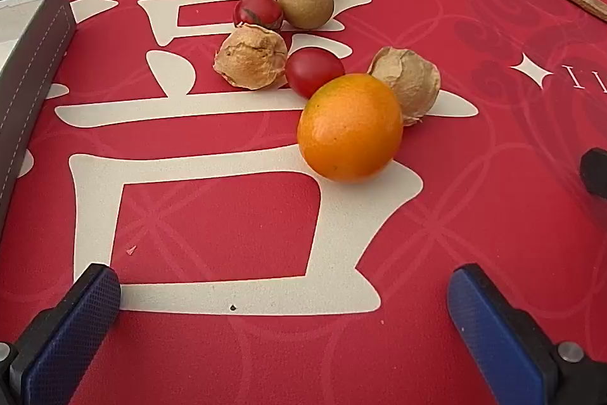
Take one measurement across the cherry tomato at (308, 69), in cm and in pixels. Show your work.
Physical span ~ 2.1 cm
Edges: (287, 84), (332, 53)
Span in pixels = sqrt((332 - 287)**2 + (84 - 53)**2) = 55 px
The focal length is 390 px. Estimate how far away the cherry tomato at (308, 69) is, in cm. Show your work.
Distance from the camera = focal length * physical span / span in pixels = 390 * 2.1 / 55 = 14.9 cm
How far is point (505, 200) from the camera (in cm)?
12.8
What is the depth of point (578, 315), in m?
0.10
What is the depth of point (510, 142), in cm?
14.4
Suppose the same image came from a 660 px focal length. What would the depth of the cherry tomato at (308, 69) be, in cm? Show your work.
Distance from the camera = focal length * physical span / span in pixels = 660 * 2.1 / 55 = 25.2 cm
